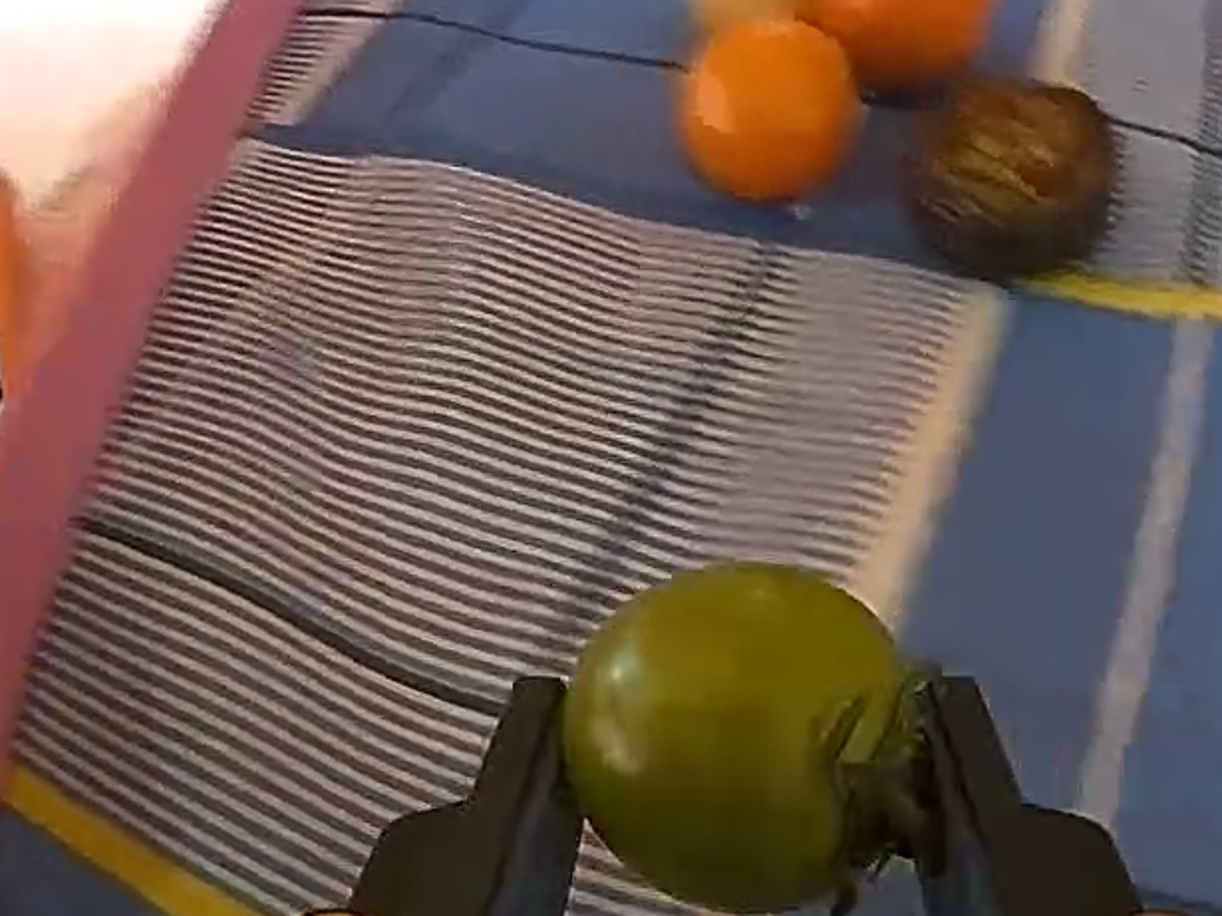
1. Is the green fruit at pixel 740,722 thinner than 2 cm in width? True or false?
false
2. To get to the dark round fruit at pixel 1016,167 in this view, which way must the green fruit at pixel 740,722 slide, left or right?
right
3. Judging by the image, which way, down or up, should the dark round fruit at pixel 1016,167 go to reach the green fruit at pixel 740,722?
down
4. Does the dark round fruit at pixel 1016,167 have a width larger than 7 cm? True or false?
false
